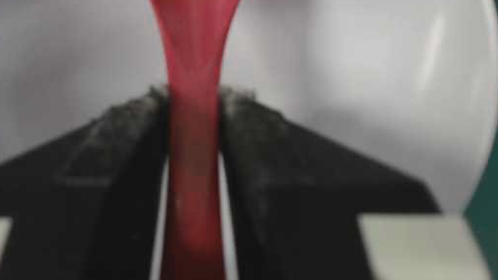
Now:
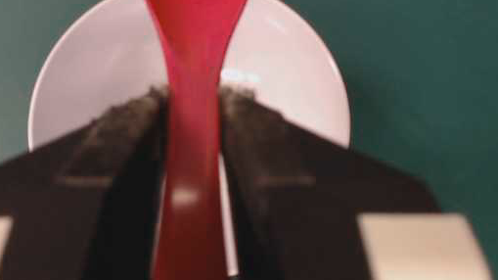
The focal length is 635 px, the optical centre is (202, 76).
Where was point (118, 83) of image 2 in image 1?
[60, 22]
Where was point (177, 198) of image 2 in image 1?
moved
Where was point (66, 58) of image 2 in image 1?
out of view
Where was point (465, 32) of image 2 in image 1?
out of view
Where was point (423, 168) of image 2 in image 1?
out of view
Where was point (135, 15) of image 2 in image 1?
out of view
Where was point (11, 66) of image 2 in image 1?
out of view
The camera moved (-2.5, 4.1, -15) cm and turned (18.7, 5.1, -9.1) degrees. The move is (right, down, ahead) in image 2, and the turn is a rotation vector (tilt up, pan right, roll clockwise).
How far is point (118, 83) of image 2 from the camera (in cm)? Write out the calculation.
Match in image 1: (60, 22)
Lens distortion: small
Corrected for the turn = (60, 22) rotated by (-18.7, -5.1, 9.1) degrees = (-11, 205)
Disparity in x = -11 − 118 = -129 px
Pixels from centre = -11 − 202 = -213 px
Depth = (focal length × move right − pixels from centre × move ahead) / disparity = (635 × (-2.5) − (-213) × (-15)) / (-129) = (-1587.5 − 3195) / (-129) = -4782.5 / (-129) = 37.1 cm
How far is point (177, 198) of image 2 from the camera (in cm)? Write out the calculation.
Match in image 1: it moved, so can't triangulate
Estimated depth ≈ 15.7 cm
